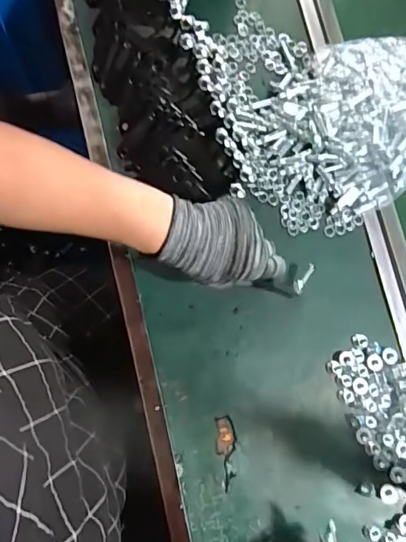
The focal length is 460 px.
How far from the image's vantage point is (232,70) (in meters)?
0.56

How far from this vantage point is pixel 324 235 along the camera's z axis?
1.741 ft

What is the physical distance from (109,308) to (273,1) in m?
0.44

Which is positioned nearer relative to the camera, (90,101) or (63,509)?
(63,509)

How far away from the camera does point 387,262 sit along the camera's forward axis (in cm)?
53.0

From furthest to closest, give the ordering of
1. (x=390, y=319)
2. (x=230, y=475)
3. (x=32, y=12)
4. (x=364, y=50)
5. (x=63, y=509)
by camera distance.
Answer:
(x=32, y=12)
(x=364, y=50)
(x=390, y=319)
(x=230, y=475)
(x=63, y=509)

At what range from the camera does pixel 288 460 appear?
470 mm

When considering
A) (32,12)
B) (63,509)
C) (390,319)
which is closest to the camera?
(63,509)

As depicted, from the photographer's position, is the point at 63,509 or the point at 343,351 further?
the point at 343,351

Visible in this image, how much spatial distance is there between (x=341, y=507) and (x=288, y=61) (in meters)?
0.51

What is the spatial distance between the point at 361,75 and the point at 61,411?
1.593 ft

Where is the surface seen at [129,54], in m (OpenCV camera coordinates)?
(-0.080, -0.232, 0.517)

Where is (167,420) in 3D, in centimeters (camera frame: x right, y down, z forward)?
(-3.7, 15.4, 46.4)

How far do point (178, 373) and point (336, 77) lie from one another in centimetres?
38.1

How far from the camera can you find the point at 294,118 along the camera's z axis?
21.40 inches

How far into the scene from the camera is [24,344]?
31.9 centimetres

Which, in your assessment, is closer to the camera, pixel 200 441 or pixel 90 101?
pixel 200 441

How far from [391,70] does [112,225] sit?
1.207ft

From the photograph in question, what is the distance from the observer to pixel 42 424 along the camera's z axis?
294 mm

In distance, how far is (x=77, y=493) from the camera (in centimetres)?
29.9

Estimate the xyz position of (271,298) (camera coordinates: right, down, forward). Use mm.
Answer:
(74, 31, 507)

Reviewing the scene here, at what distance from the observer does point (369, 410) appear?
0.48m

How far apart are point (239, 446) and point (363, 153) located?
0.35 m
